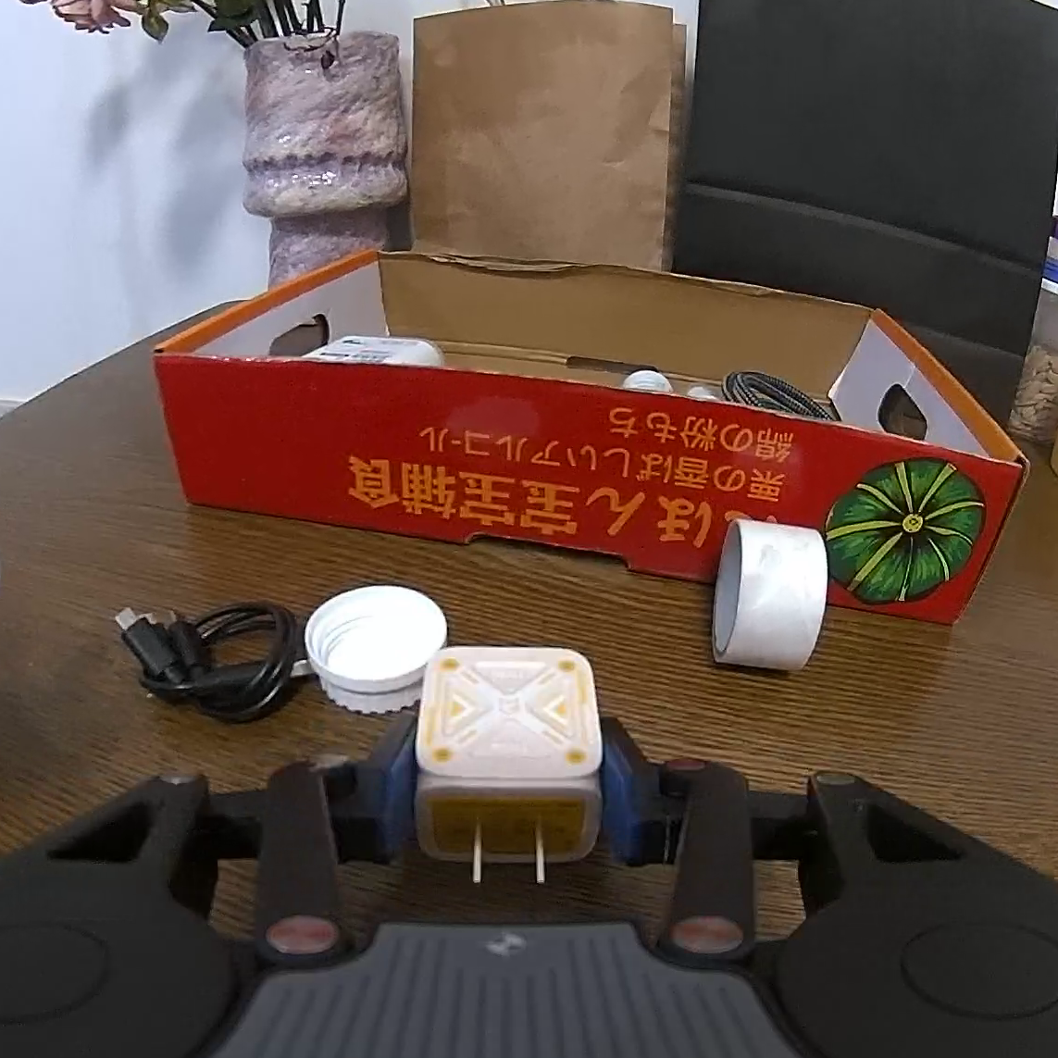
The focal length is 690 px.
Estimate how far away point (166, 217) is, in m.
0.61
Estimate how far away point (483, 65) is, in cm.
42.0
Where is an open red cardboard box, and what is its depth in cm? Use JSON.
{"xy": [507, 495], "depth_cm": 24.0}
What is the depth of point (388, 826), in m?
0.09
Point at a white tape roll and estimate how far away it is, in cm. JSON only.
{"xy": [771, 595], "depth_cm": 18.2}
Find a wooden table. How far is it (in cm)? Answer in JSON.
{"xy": [924, 782], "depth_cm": 16.9}
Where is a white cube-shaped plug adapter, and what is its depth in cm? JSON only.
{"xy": [507, 722], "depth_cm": 13.0}
